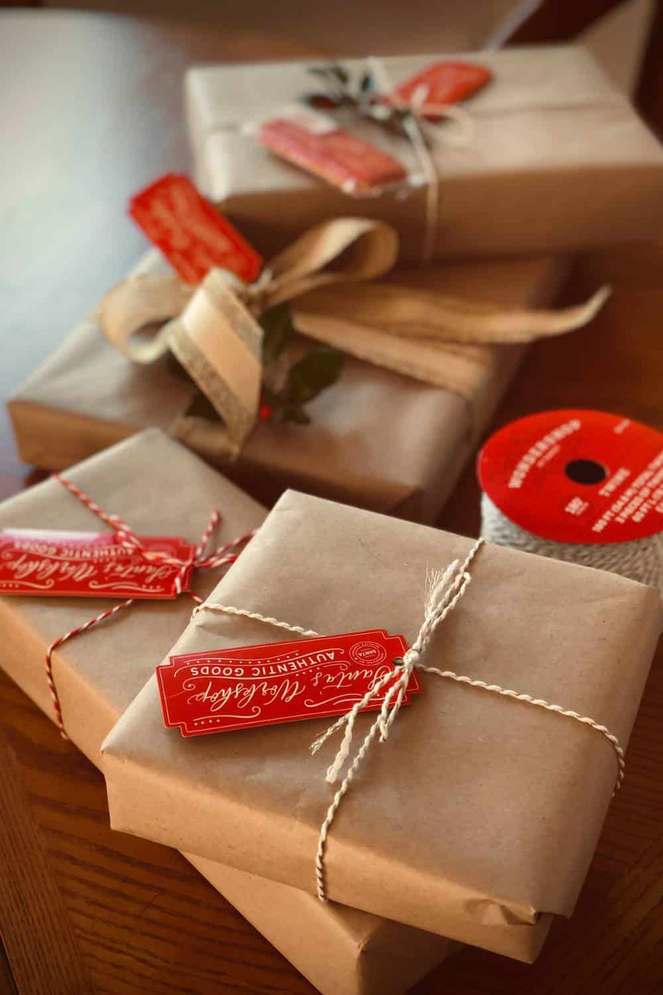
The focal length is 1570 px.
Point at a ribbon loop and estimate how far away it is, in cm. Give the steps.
Pixel: (321, 316)
Edge pixels: (103, 328), (603, 300)
Span in pixels = √((603 − 103)² + (328 − 300)²) = 501 px
Real span ≈ 25.0 cm
Distance from the camera = focal length × real span ÷ span in pixels = 1570 × 25.0 ÷ 501 = 78.3 cm
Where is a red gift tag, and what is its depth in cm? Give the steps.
Pixel: (278, 680)
Edge pixels: (162, 700), (414, 674)
Span in pixels = √((414 − 162)² + (700 − 674)²) = 253 px
Real span ≈ 8.7 cm
Distance from the camera = focal length × real span ÷ span in pixels = 1570 × 8.7 ÷ 253 = 54.0 cm
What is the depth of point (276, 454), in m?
0.712
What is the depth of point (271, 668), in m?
0.539
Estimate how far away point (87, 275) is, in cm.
90.5
